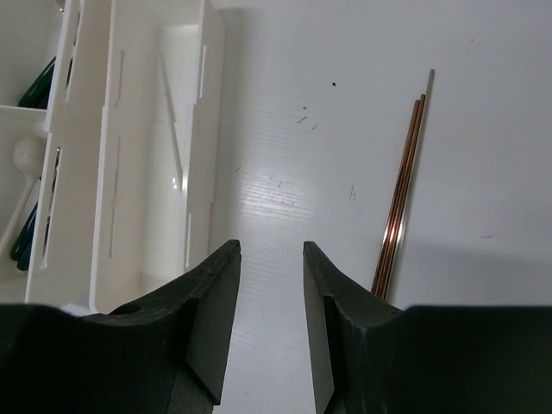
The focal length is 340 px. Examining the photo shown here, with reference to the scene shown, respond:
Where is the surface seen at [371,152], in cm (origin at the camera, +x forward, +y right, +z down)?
(31.4, 8.1, -4.8)

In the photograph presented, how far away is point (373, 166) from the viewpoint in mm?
313

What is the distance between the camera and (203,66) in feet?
1.030

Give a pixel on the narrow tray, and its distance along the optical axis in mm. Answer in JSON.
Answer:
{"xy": [203, 129], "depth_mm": 321}

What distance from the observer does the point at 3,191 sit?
1.262 ft

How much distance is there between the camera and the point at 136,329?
0.050 m

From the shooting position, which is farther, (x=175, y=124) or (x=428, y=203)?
(x=175, y=124)

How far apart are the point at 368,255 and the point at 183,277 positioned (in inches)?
9.48

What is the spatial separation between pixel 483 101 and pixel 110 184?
35.1 cm

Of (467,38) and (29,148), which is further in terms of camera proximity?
(29,148)

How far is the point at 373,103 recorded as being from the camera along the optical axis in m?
0.314

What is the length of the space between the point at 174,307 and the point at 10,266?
44.3 cm

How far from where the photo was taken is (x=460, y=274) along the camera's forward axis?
0.292 metres

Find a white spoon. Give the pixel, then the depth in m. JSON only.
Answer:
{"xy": [26, 159], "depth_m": 0.377}

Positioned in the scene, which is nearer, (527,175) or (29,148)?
(527,175)

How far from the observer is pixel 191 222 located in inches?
12.19

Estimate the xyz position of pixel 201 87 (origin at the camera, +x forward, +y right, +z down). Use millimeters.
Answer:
(311, -76, -108)

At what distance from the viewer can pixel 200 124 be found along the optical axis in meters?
0.314

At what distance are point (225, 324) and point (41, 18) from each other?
0.455m
